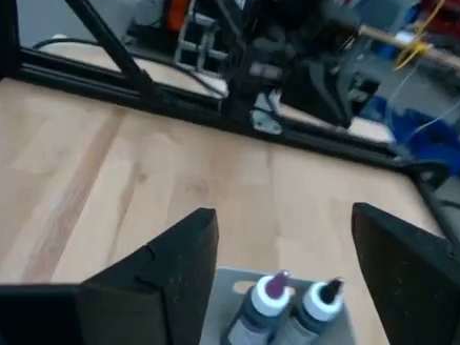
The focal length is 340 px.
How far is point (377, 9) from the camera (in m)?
1.935
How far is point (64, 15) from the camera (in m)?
2.356
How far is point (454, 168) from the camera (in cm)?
249.8
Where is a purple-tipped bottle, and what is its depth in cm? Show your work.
Pixel: (255, 323)
Edge pixels: (243, 300), (278, 320)
Span in the image = √((278 - 243)² + (320 - 300)²) = 40 px
Physical span ≈ 3.1 cm
Distance from the camera = focal length · physical span / span in the image = 340 · 3.1 / 40 = 26.4 cm
